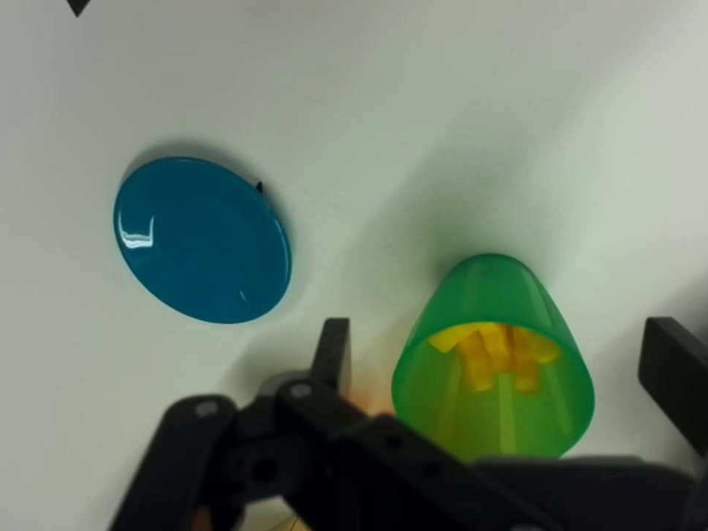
**Question:** I'd like to know the width of the blue disc. Answer in inches. A rough figure will do. Number only.
**Answer:** 4

**Question:** Between the green cup and the blue disc, which is nearer the lens?
**Answer:** green cup

